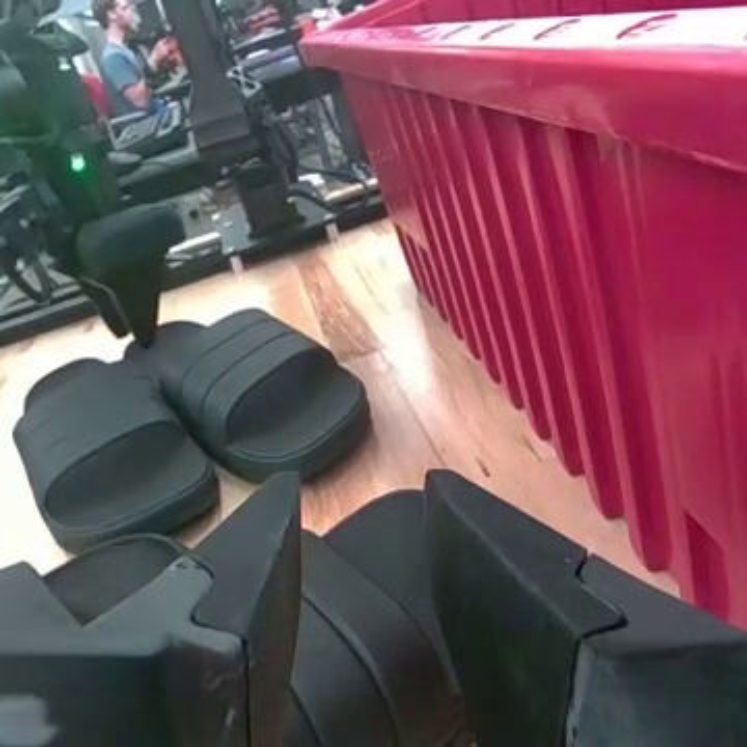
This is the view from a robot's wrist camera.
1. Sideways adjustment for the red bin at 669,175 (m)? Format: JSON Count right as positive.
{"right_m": 0.066}
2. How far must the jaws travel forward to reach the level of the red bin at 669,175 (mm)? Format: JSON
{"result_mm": 50}
